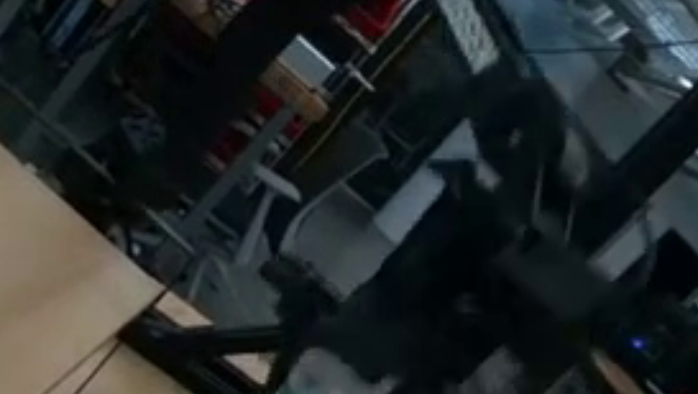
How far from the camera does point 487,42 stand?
0.582 metres

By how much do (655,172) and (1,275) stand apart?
583mm

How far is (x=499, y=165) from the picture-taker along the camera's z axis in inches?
20.78

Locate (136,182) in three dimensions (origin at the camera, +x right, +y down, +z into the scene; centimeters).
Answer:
(-18.2, -1.2, 70.3)

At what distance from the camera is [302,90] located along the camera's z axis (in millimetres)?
3046

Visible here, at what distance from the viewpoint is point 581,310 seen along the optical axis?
495mm

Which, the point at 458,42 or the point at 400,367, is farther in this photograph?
the point at 458,42

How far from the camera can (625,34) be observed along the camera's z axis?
4474mm

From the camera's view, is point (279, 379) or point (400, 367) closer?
point (400, 367)

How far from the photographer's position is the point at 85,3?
3.039 metres

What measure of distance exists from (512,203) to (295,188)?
8.796 ft

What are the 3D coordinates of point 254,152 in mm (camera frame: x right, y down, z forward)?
(-364, -164, 3165)

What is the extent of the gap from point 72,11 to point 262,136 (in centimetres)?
87.0

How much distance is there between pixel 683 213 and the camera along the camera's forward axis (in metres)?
4.708

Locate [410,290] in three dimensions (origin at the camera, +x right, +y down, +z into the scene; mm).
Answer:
(38, 60, 529)

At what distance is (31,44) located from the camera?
3229 mm

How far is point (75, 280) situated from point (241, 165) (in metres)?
2.735

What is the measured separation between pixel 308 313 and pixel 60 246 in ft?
0.582

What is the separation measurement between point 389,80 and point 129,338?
3134 mm

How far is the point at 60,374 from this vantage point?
36.0cm
